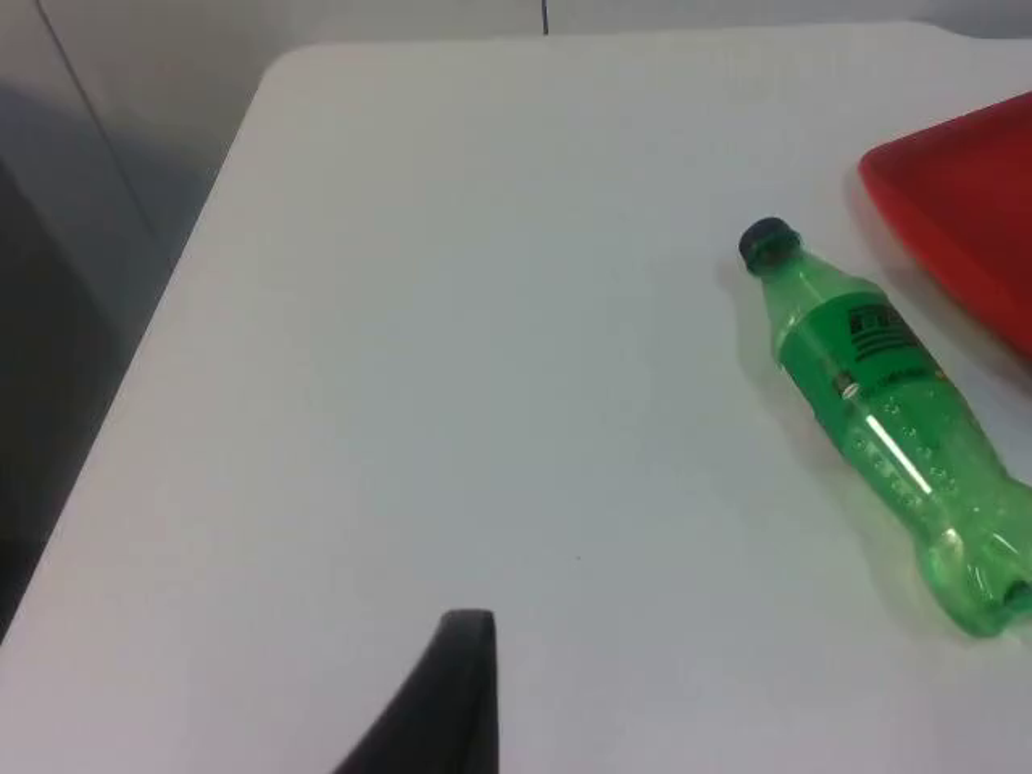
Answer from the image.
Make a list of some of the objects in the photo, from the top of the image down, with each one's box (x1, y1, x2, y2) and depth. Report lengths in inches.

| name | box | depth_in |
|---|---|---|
| red tray | [859, 92, 1032, 356] | 23.1 |
| green plastic bottle | [740, 218, 1032, 635] | 16.8 |

